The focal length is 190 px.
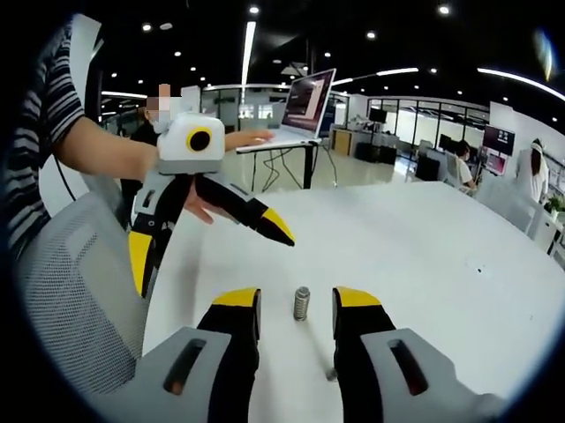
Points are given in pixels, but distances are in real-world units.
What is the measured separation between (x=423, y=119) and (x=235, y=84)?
5.78 meters

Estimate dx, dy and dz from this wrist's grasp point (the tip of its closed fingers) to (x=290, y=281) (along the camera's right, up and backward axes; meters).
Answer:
(-0.004, -0.045, -0.135)

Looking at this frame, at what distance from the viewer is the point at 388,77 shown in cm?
400.0

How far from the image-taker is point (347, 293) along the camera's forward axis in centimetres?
9.5

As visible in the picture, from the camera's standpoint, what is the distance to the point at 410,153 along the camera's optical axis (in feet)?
14.62

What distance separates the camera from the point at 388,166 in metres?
4.43

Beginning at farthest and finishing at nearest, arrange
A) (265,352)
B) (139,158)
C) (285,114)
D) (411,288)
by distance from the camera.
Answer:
1. (285,114)
2. (411,288)
3. (139,158)
4. (265,352)

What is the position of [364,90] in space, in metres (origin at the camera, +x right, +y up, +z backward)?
(2.495, 3.987, -5.001)

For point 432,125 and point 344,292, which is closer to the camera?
point 344,292

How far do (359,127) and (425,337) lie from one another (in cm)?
563.6

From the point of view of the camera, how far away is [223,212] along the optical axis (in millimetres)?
236

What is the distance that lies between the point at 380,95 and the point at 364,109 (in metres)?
0.82

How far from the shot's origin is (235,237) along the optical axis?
13.96 inches

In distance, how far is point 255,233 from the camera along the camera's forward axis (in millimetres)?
373

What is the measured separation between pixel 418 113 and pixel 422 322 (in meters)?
6.19

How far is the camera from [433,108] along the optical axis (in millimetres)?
3630

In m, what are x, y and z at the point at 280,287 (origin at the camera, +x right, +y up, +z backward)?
(-0.013, -0.112, -0.249)

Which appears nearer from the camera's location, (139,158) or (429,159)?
(139,158)

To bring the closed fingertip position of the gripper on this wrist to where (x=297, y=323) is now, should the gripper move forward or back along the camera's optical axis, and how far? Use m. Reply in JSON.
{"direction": "forward", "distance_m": 0.070}

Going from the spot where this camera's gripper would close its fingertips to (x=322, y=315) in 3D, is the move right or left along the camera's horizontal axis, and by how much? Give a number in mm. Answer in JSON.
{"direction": "right", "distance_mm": 37}

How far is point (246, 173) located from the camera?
3.15 meters

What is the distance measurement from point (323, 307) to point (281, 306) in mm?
55

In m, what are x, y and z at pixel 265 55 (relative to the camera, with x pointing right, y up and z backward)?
(-0.658, 4.115, -3.748)

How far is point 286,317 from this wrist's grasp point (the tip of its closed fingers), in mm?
108

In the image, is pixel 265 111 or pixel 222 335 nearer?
pixel 222 335

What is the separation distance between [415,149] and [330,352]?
5.90 m

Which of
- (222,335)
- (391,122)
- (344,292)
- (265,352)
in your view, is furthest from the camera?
(391,122)
